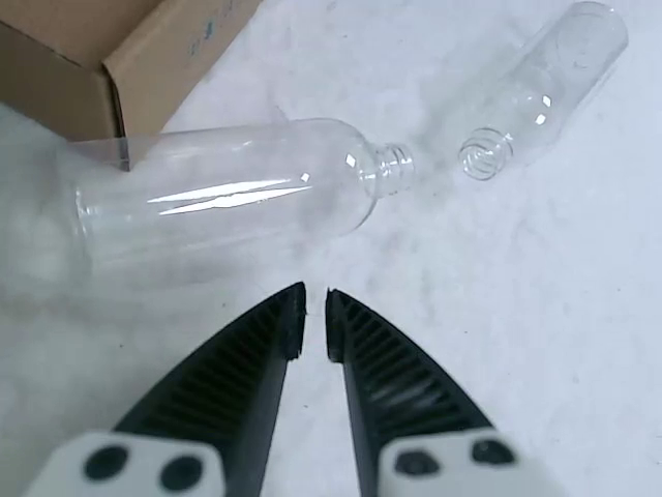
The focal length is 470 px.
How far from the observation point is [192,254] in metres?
0.17

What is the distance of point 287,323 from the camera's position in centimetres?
12.1

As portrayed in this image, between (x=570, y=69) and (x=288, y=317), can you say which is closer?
(x=288, y=317)

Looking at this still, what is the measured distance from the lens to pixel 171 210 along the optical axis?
0.17 meters

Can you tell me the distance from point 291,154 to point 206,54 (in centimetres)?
4.9

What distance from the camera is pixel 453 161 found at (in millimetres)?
223

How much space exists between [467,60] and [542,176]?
2.89 inches

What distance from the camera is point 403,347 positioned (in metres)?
0.11

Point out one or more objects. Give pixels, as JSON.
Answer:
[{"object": "clear bottle", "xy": [228, 201]}]

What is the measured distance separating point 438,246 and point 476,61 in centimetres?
11.5

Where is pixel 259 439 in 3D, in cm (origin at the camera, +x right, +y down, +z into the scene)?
(-1.6, 3.9, 9.5)

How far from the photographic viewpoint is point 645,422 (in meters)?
0.21

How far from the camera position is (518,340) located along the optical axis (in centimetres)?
20.2

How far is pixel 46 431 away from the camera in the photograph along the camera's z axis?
136mm

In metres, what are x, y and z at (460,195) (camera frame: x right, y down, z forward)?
(0.057, -0.025, 0.217)

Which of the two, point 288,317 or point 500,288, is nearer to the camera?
point 288,317

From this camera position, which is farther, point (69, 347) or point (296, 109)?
point (296, 109)

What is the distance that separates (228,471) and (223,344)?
0.04 meters
